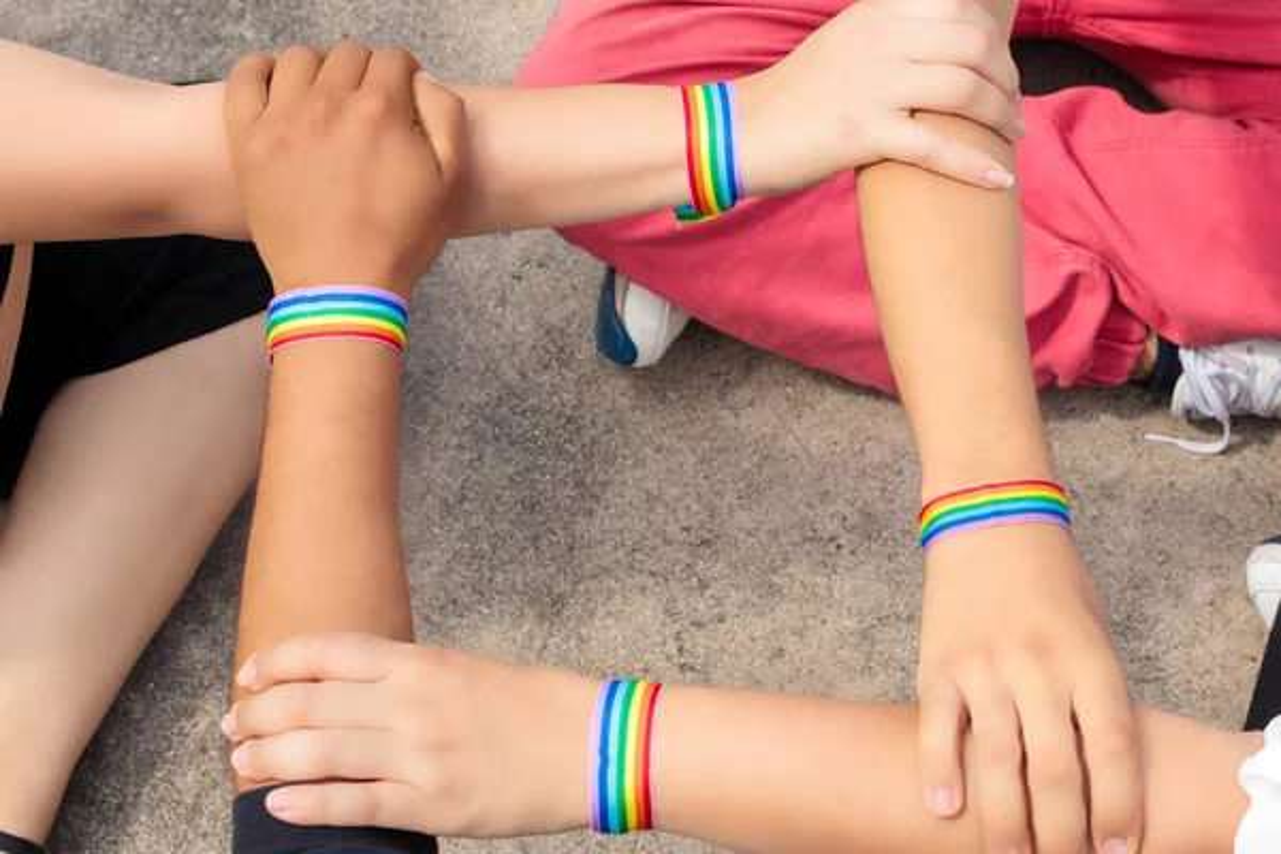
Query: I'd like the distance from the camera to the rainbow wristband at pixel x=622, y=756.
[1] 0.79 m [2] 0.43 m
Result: [1] 0.79 m
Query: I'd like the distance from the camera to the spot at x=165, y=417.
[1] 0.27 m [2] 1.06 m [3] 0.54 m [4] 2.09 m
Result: [2] 1.06 m
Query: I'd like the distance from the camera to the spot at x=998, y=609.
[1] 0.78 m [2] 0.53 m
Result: [1] 0.78 m
